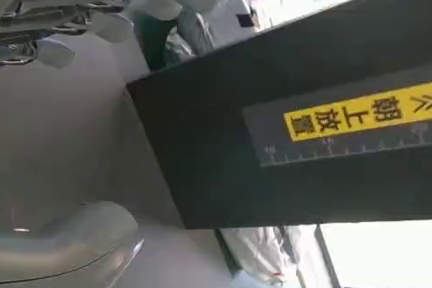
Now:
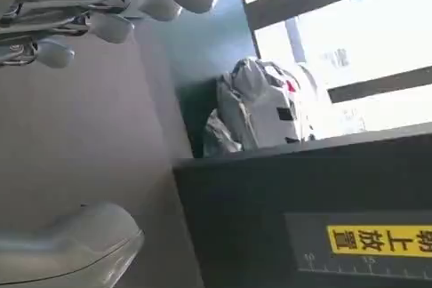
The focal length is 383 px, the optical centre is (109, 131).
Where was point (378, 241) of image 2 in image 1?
[334, 120]
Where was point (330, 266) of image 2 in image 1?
[290, 155]
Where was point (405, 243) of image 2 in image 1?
[361, 116]
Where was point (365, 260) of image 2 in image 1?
[324, 143]
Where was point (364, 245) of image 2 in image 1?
[321, 127]
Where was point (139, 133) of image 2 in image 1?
[85, 46]
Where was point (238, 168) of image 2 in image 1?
[192, 69]
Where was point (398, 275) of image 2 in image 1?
[357, 151]
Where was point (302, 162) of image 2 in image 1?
[257, 48]
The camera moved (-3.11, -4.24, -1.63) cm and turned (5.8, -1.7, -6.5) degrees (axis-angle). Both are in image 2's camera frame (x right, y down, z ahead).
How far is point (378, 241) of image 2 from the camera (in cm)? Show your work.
Same point in image 1: (334, 120)
Lens distortion: too large to triangulate
Depth ~ 26.7 cm
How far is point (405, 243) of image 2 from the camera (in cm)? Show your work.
Same point in image 1: (361, 116)
Lens distortion: too large to triangulate
Depth ~ 25.6 cm
